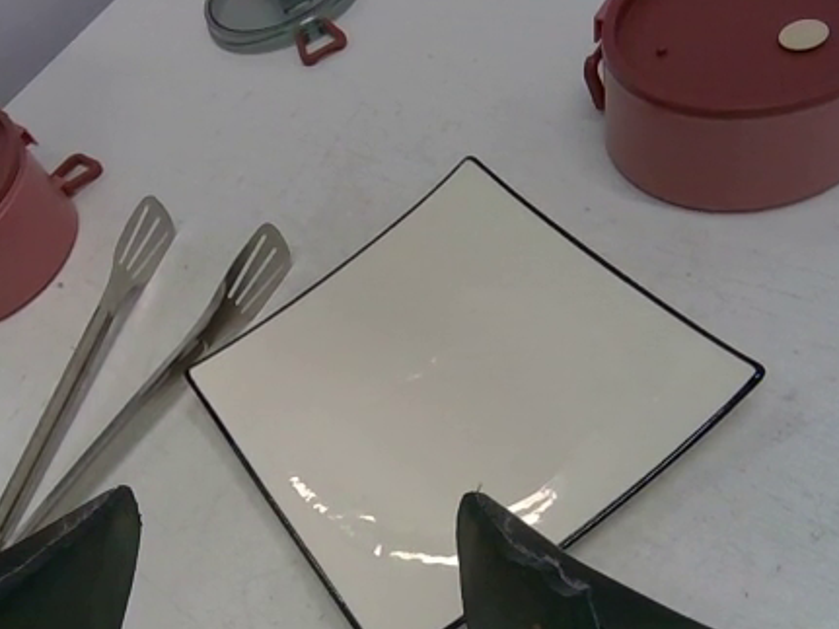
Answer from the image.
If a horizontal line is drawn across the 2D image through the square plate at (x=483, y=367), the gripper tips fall below it.
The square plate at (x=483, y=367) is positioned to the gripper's right.
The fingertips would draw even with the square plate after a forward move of 191 millimeters.
